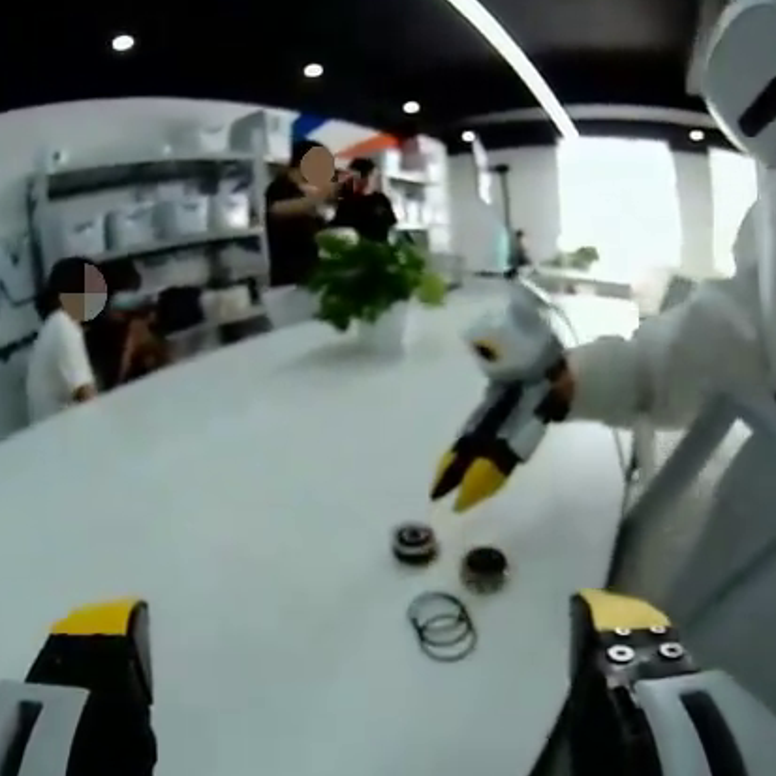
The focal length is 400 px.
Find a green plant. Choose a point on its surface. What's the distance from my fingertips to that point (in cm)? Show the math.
Where the fingertips would meet: at (361, 603), depth ~ 11.6 cm
Green plant: at (361, 277), depth ~ 86.2 cm
Forward = object depth - fingertip depth = 86.2 - 11.6 = 74.6 cm
Right of the fingertips ~ 2.3 cm
Down from the fingertips ~ -37.3 cm
Total distance = sqrt(forward**2 + right**2 + down**2) = sqrt(74.6**2 + 2.3**2 + (-37.3)**2) = 83.4 cm
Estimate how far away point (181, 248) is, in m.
2.487
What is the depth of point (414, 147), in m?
3.715
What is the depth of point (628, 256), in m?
3.733
